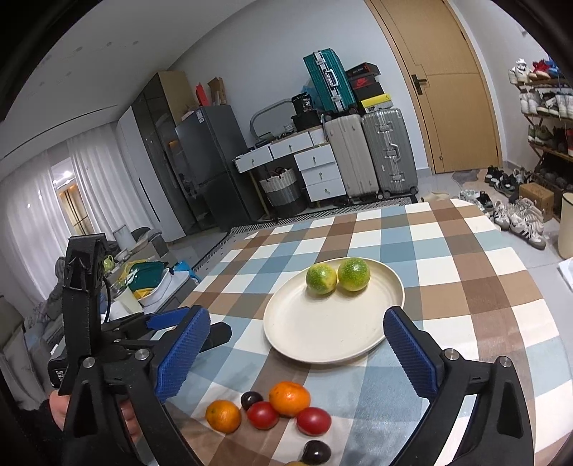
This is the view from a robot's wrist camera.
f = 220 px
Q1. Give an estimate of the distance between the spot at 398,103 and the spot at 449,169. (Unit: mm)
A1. My estimate is 891 mm.

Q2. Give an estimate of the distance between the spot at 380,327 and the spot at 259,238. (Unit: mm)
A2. My estimate is 503 mm.

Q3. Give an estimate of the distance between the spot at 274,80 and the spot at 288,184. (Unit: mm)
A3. My estimate is 1191 mm.

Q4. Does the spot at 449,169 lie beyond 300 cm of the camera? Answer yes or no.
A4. no

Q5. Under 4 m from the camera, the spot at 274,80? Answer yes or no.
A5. yes

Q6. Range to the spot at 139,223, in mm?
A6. 3108 mm.

